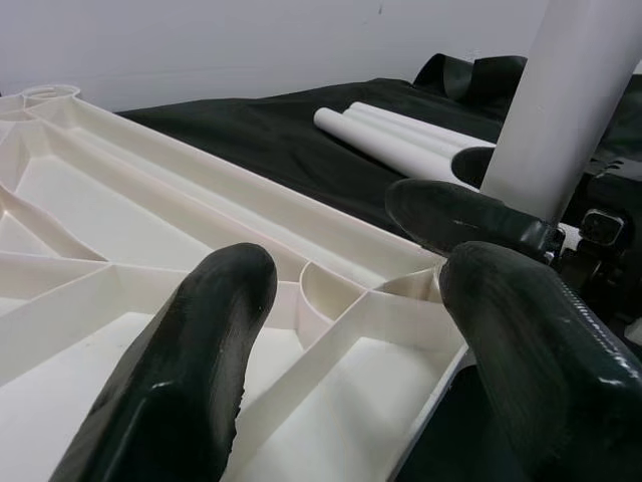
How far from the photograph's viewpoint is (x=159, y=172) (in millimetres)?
294

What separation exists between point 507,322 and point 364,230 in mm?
144

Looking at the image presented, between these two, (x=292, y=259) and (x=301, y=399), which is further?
(x=292, y=259)

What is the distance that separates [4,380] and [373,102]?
0.49 meters

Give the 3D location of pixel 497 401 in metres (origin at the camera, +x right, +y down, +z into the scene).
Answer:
(0.031, 0.030, 0.074)

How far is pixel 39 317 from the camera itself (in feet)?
0.53

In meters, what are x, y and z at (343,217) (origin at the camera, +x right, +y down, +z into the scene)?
(0.009, -0.012, 0.218)

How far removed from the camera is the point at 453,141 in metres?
0.37

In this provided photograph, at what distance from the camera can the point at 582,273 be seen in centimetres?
14.7

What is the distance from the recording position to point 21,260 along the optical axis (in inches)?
7.10

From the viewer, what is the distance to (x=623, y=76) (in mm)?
130

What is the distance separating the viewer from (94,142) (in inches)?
12.89

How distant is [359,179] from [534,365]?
0.966ft

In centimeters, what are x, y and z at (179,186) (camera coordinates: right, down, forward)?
(-10.1, -3.7, 28.0)

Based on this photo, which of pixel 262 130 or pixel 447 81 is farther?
pixel 447 81

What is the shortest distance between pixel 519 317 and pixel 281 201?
0.609 ft

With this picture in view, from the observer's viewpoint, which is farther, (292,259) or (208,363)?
(292,259)

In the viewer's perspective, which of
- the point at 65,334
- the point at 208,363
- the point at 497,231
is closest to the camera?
the point at 208,363

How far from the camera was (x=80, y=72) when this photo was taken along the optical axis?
1.348 ft

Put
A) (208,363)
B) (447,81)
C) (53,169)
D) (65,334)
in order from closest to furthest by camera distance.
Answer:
(208,363) < (65,334) < (53,169) < (447,81)

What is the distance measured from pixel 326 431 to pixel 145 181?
7.78 inches

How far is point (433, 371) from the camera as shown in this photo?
0.557 ft

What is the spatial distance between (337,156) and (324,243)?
0.17 meters
